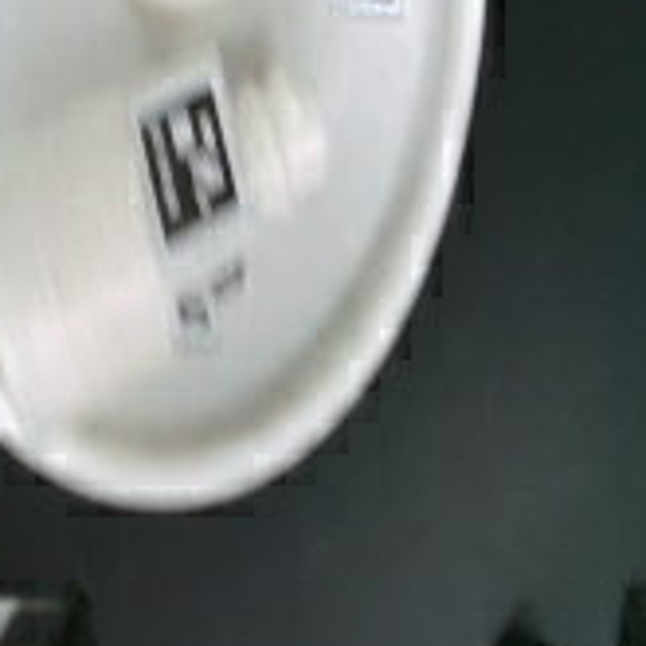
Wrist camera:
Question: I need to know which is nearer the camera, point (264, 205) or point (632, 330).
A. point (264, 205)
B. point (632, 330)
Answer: A

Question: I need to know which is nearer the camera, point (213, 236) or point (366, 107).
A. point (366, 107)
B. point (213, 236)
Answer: B

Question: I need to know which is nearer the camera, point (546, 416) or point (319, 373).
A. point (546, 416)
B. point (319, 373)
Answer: B

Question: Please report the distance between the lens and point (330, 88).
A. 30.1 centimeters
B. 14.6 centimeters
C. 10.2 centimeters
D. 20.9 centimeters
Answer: D

